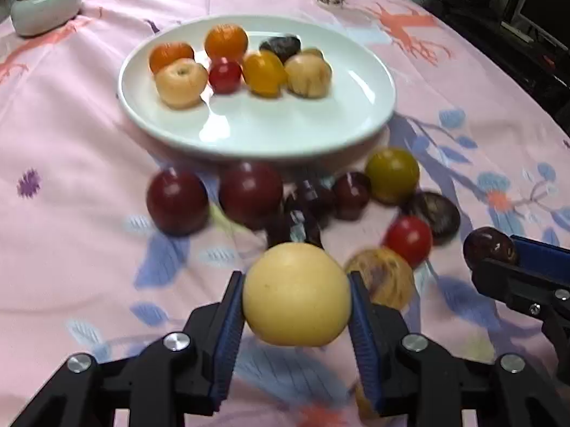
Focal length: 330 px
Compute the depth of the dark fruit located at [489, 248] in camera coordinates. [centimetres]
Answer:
14.2 centimetres
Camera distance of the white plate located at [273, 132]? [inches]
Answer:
10.6 inches
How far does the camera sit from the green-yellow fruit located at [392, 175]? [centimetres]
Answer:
22.0 centimetres
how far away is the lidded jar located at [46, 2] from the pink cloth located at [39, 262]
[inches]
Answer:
18.4 inches
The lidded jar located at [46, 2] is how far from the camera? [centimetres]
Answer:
36.0 centimetres
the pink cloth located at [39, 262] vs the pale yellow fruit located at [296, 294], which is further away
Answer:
The pink cloth
